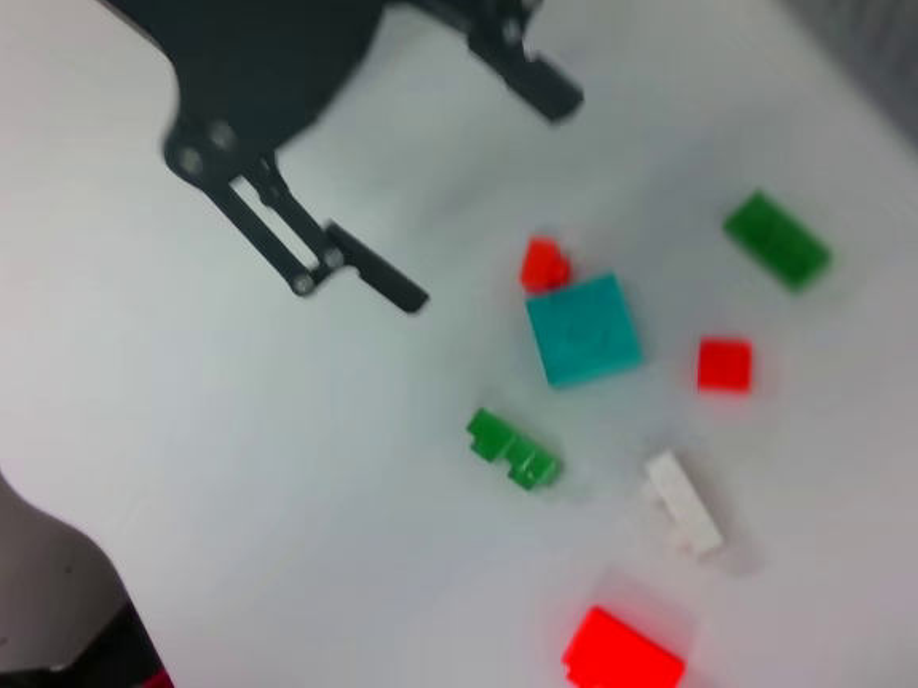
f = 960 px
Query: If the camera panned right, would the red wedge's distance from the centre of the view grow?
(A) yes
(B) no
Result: (B)
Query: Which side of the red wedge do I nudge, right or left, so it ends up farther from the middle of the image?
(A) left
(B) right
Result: (A)
